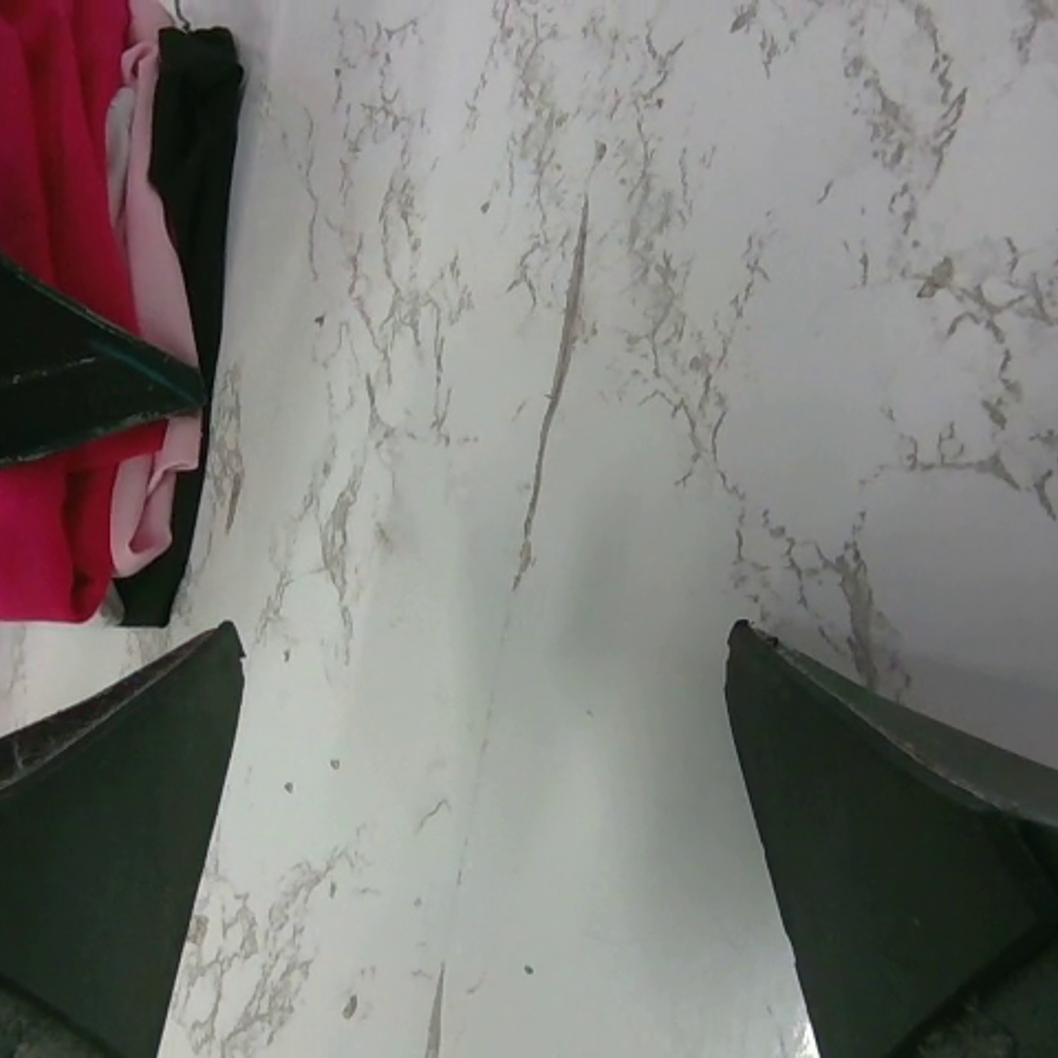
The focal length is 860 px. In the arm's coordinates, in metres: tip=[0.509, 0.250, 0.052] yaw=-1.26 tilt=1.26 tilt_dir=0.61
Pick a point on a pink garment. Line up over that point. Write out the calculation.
Pink garment: pixel (142, 497)
Where the gripper would land: (604, 668)
Gap right in the picture ≈ -0.184 m
Gap up in the picture ≈ 0.075 m
Picture right, in the arm's axes = (cos(yaw), sin(yaw)) = (cos(-1.26), sin(-1.26)) = (0.306, -0.952)
Picture up, in the arm's axes = (-sin(yaw), cos(yaw)) = (0.952, 0.306)
Move = gap right · picture right + gap up · picture up = -0.184 · (0.306, -0.952) + 0.075 · (0.952, 0.306) = (0.015, 0.198) m
Target = tip + move = (0.509, 0.250) + (0.015, 0.198) = (0.524, 0.448) m
Distance to move = √(0.015² + 0.198²) = 0.199 m
Lined up already (within 0.02 m)? 0.199 ≥ 0.02, so no
